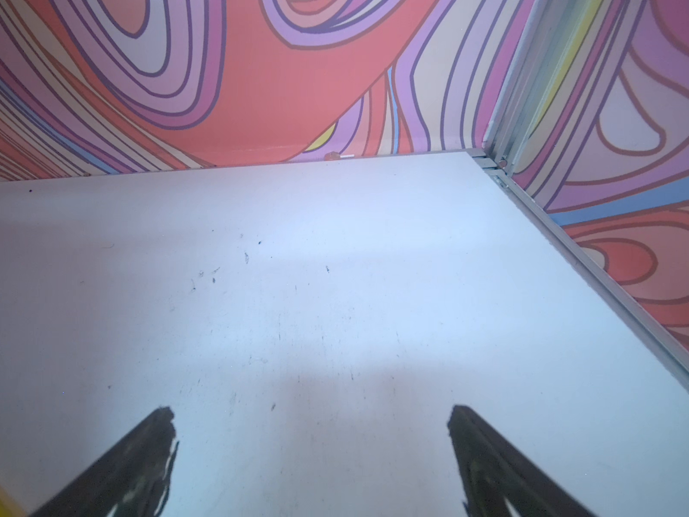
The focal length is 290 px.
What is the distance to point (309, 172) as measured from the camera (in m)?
0.355

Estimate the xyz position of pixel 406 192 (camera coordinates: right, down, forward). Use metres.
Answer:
(0.066, -0.068, 0.331)

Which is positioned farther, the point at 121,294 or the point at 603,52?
the point at 603,52

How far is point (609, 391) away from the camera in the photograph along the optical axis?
19.1 cm

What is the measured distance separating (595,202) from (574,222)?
0.028m

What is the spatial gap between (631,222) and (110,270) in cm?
47.1

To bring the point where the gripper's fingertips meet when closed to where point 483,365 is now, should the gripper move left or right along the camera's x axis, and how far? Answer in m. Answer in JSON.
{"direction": "right", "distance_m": 0.098}

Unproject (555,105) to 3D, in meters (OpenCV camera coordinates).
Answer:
(0.245, -0.167, 0.368)

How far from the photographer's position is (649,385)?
0.196 meters

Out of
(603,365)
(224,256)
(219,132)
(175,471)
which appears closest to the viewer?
(175,471)

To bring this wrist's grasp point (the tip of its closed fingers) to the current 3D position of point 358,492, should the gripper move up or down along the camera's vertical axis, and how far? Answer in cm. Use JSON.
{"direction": "down", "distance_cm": 5.8}

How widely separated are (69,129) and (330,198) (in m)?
0.352

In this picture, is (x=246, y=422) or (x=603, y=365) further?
(x=603, y=365)

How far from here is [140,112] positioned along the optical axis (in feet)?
1.121

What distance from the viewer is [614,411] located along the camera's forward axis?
0.183 meters

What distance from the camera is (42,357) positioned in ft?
0.588

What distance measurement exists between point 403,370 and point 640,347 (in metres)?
0.159

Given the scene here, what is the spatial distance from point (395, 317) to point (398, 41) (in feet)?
1.007

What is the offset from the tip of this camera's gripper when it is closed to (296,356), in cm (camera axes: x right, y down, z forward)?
(-2.3, 1.0, 9.7)

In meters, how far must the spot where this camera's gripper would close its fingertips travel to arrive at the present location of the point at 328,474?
0.077

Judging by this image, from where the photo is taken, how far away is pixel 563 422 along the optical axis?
177 mm

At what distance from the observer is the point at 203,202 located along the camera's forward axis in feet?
1.009

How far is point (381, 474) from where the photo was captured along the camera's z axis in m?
0.152

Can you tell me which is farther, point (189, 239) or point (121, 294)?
point (189, 239)

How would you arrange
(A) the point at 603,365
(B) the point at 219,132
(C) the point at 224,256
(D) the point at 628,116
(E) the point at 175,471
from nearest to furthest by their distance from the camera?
(E) the point at 175,471, (A) the point at 603,365, (C) the point at 224,256, (D) the point at 628,116, (B) the point at 219,132

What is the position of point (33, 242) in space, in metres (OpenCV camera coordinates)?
(-0.308, -0.015, 0.254)

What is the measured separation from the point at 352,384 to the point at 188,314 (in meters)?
0.130
